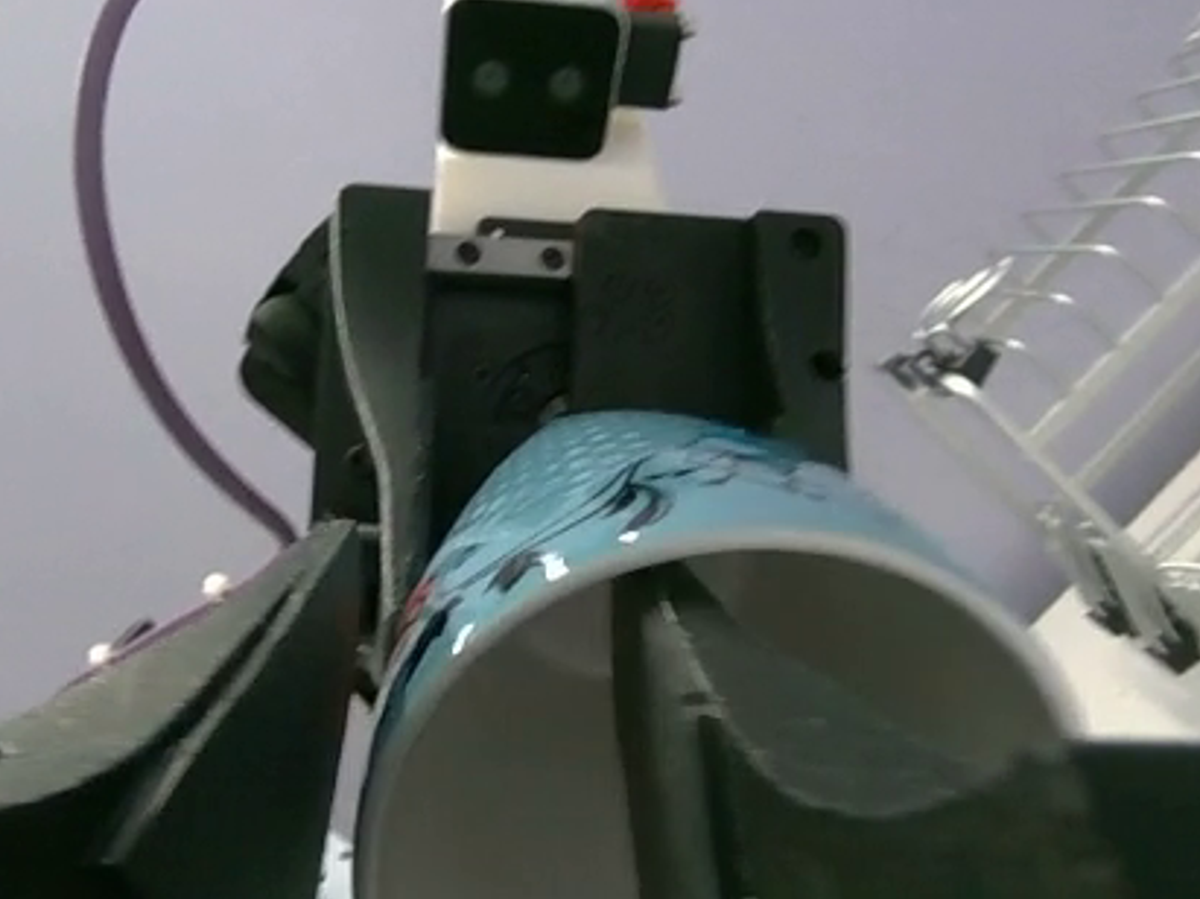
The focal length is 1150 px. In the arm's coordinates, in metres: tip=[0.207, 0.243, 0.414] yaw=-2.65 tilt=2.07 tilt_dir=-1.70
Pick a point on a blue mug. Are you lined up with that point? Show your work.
Blue mug: pixel (494, 865)
Spot straight below the gripper: (480, 550)
Gap right in the picture ~ -0.029 m
Gap up in the picture ~ -0.001 m
Picture right, in the arm's axes = (cos(yaw), sin(yaw)) = (cos(-2.65), sin(-2.65)) = (-0.882, -0.472)
Picture up, in the arm's axes = (-sin(yaw), cos(yaw)) = (0.472, -0.882)
Move = gap right * picture right + gap up * picture up = -0.029 * (-0.882, -0.472) + (-0.001) * (0.472, -0.882) = (0.025, 0.015) m
New position = tip + move = (0.207, 0.243) + (0.025, 0.015) = (0.232, 0.258) m
Length of the move = sqrt(0.025**2 + 0.015**2) = 0.029 m
Lined up (within 0.02 m)? 0.029 >= 0.02, so no
